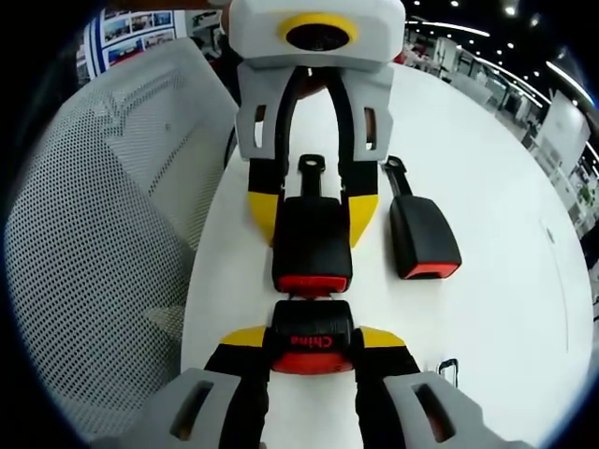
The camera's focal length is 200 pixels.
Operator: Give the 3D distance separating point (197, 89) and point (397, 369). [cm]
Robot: around 34.3 cm
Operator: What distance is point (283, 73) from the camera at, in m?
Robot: around 0.089 m
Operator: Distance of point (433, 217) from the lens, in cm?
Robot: around 14.9 cm
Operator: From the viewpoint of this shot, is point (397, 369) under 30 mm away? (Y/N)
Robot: N
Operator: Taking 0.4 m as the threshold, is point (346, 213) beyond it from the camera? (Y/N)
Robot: N
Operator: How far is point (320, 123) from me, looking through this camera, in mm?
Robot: around 285 mm
